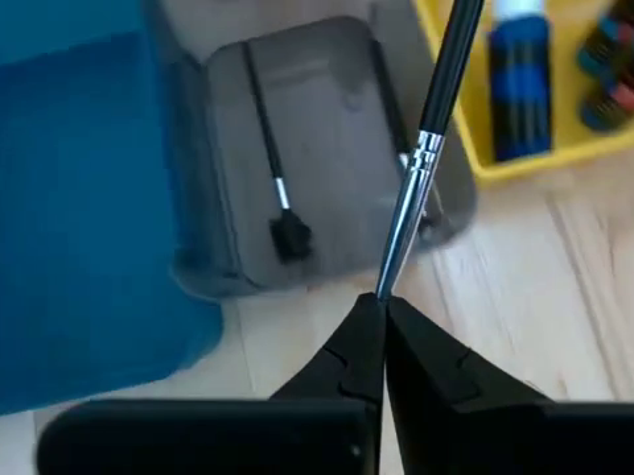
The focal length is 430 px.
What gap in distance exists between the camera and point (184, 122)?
0.264m

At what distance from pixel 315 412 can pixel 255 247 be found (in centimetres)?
23.7

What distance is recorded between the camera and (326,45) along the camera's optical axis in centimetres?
29.4

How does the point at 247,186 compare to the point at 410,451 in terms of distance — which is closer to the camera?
the point at 410,451

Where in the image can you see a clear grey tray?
[218,164]

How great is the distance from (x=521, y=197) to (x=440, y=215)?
5.4 centimetres

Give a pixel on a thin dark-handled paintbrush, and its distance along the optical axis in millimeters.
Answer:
(429, 126), 91 millimeters

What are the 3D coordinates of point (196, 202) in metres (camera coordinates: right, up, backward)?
(-0.069, 0.020, -0.250)

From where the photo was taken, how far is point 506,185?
25.9 cm

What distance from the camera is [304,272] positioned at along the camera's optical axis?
0.857 ft

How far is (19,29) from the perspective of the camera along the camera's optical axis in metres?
0.300

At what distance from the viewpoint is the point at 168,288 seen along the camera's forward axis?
272 mm

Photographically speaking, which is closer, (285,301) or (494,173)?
(494,173)

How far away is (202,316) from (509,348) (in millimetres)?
182

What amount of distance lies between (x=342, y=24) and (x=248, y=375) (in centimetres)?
23.9

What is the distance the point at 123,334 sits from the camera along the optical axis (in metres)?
0.269

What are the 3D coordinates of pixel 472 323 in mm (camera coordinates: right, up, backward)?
(91, -51, -245)

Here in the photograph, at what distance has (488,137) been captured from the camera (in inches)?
10.28

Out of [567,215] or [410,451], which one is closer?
[410,451]
